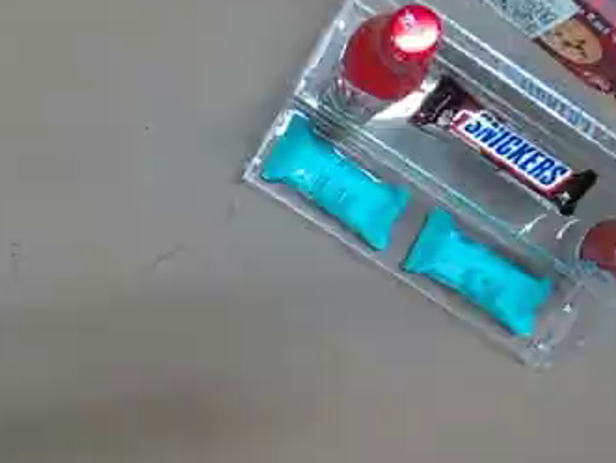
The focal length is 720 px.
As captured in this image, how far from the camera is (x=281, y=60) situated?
2.063 feet

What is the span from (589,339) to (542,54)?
0.286 metres

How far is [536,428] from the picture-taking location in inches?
26.15

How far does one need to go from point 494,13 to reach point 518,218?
17.3 centimetres

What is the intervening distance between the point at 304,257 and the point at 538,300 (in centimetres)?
20.4

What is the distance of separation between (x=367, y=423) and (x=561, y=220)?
0.244m

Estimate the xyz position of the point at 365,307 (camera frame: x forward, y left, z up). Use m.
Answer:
(0.647, -0.051, -0.069)

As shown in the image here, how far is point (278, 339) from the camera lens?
2.111 feet

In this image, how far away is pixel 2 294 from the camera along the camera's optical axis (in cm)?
62.4

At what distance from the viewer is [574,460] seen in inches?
26.31

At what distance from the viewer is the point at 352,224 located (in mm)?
612

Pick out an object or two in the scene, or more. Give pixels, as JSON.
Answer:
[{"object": "clear rack", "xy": [536, 344]}]

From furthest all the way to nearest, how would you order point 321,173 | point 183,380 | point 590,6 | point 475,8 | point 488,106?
point 183,380 → point 321,173 → point 488,106 → point 475,8 → point 590,6

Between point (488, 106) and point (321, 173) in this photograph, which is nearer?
point (488, 106)

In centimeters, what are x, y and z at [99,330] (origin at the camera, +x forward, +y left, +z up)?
(63.2, 18.8, -8.9)

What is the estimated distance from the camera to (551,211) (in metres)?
0.568

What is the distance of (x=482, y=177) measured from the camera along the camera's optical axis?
1.921 ft

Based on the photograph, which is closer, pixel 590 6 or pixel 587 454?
pixel 590 6
